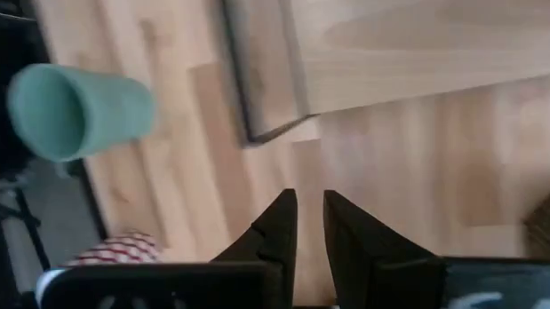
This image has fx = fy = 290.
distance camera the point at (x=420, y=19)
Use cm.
21.6 cm
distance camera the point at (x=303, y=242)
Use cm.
33.4 cm
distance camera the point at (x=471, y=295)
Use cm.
3.5 cm
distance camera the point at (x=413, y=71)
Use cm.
22.5 cm
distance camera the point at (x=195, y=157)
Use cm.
34.7 cm
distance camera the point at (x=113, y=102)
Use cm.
28.0 cm
